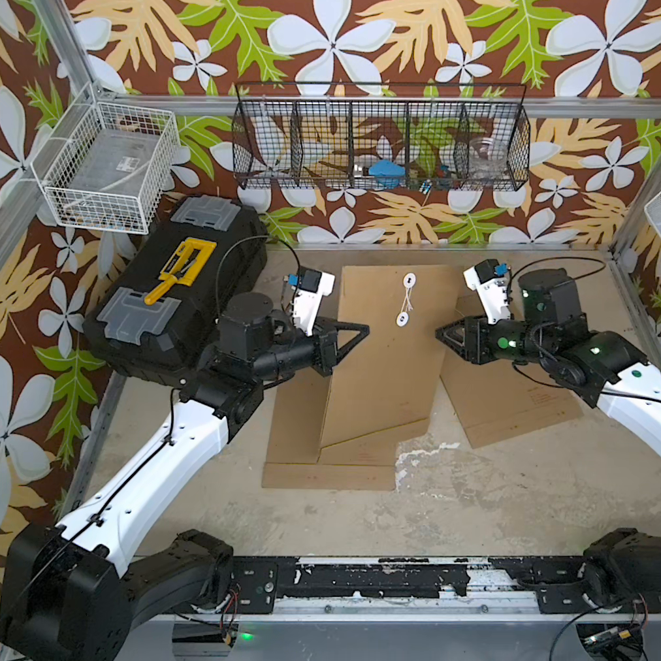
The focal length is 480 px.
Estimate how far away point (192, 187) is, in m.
1.124
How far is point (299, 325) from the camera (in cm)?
69.0
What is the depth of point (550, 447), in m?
0.912
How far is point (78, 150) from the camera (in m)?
0.864
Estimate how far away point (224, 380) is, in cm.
59.0
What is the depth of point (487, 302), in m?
0.688
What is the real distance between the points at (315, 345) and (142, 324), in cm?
39.0
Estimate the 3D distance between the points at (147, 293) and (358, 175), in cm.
46.4
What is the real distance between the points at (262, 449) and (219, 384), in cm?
36.5
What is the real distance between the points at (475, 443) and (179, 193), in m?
0.867
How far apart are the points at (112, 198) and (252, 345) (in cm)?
40.0
